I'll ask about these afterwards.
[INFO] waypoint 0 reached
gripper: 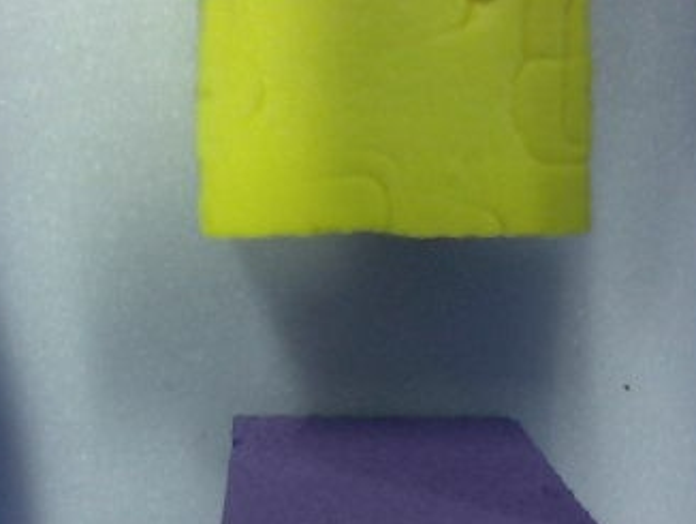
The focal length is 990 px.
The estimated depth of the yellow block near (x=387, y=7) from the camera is fourteen centimetres.
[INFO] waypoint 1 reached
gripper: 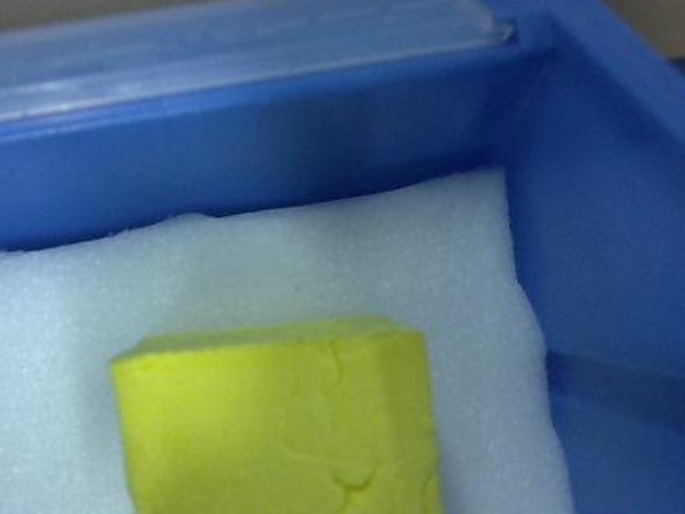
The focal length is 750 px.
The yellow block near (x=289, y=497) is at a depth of fourteen centimetres.
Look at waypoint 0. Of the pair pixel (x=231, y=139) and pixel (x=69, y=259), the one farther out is pixel (x=69, y=259).
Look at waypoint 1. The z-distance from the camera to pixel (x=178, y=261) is twenty centimetres.
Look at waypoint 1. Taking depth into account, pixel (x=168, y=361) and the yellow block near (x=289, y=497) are three centimetres apart.
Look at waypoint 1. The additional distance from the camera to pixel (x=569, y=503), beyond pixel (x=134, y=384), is seven centimetres.
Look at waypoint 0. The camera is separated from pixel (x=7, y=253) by twenty centimetres.
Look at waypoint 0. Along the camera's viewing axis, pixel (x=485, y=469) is eighteen centimetres out.
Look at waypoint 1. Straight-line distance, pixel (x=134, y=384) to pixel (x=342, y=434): four centimetres.
